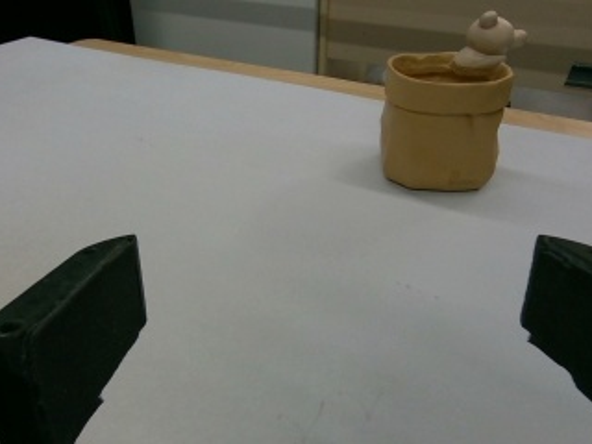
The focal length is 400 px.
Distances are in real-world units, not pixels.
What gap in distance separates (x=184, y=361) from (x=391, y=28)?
1.35m

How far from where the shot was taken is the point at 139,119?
366 mm

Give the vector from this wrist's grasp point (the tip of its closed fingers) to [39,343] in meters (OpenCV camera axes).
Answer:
(-0.047, 0.010, -0.053)

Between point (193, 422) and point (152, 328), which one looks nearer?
point (193, 422)

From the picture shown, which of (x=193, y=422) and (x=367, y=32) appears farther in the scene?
(x=367, y=32)

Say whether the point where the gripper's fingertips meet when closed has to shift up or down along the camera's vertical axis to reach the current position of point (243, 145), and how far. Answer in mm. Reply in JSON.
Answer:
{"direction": "up", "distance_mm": 71}

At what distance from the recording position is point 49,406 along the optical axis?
61 mm

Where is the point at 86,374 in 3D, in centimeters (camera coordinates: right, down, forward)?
(-3.7, 2.7, 7.0)

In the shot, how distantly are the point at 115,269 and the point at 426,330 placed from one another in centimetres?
15.1

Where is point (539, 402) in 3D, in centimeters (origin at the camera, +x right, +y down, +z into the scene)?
(9.8, 7.3, 16.0)

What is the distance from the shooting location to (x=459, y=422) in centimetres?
15.4

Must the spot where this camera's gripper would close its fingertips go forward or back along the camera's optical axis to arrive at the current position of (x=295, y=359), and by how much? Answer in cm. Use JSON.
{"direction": "forward", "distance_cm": 6.3}

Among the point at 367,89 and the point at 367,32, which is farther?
the point at 367,32

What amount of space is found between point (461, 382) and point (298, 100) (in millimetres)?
307

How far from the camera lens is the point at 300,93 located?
1.365ft

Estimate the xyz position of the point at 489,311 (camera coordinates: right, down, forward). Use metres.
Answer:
(0.095, 0.044, 0.196)

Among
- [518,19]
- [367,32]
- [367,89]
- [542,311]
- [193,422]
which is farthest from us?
[367,32]

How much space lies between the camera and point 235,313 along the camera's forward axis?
0.638 feet

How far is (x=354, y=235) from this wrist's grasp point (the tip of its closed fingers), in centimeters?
13.0

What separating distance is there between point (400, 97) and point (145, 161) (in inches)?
7.58

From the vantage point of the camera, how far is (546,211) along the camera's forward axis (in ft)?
0.85

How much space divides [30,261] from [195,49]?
5.049 ft

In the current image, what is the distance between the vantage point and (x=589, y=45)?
3.573 ft

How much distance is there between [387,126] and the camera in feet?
0.87

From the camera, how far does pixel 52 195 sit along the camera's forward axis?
0.892 ft

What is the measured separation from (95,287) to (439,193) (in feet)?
0.80

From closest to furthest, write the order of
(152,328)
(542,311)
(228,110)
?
(542,311) → (152,328) → (228,110)
